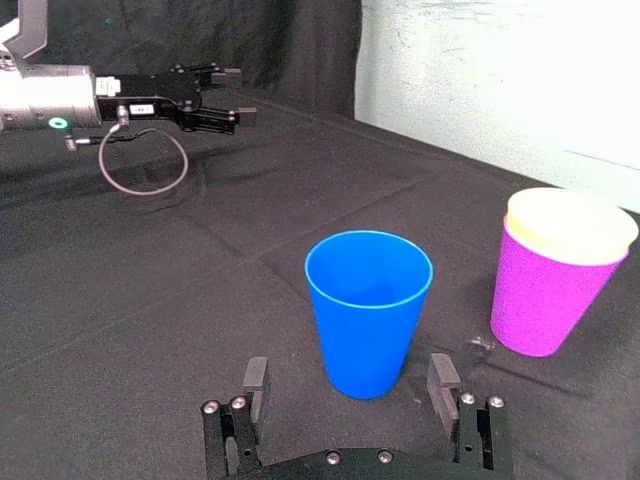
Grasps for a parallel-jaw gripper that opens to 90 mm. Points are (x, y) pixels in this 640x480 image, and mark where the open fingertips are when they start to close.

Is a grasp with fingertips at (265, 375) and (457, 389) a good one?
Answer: No

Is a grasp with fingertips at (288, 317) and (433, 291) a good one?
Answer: Yes

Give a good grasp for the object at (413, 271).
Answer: [[288, 301], [445, 314]]

